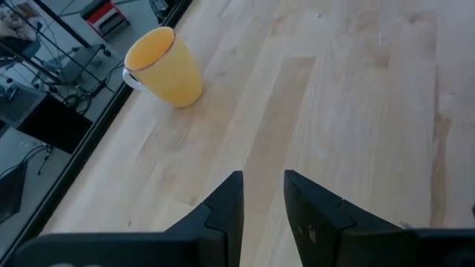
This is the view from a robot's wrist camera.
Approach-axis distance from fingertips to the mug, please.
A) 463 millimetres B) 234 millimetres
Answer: B
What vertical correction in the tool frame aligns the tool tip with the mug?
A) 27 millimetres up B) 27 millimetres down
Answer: A
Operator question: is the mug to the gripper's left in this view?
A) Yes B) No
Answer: A
